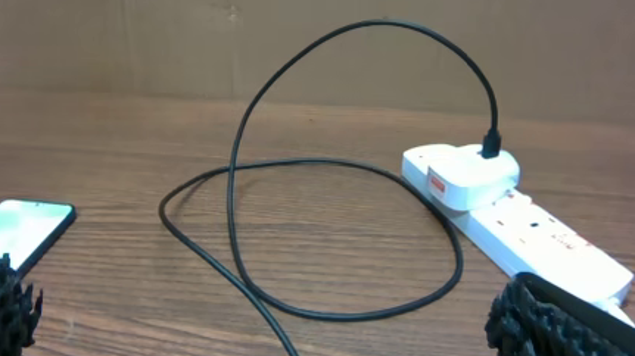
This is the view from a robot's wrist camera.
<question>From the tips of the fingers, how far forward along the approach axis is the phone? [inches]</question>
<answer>9.7</answer>
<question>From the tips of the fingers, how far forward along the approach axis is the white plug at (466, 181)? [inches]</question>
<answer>9.7</answer>
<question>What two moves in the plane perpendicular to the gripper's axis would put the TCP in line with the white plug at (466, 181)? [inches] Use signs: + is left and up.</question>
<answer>-5.8, -5.0</answer>
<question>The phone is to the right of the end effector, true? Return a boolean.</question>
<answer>false</answer>
